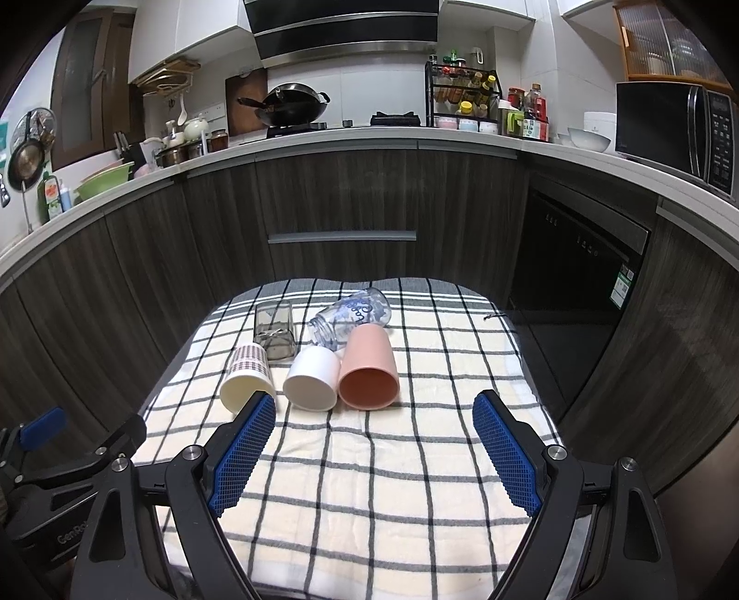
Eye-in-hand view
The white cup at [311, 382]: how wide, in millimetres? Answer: roughly 60 mm
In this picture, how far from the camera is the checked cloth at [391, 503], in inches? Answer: roughly 9.7 in
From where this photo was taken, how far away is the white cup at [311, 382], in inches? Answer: roughly 12.5 in
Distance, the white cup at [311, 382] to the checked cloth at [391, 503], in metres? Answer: roughly 0.162 m
